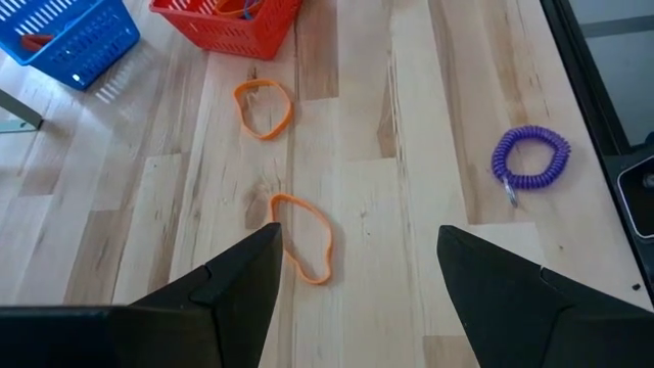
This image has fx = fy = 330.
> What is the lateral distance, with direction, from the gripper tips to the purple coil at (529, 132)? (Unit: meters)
right by 0.135 meters
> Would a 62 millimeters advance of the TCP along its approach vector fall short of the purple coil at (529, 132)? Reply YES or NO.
YES
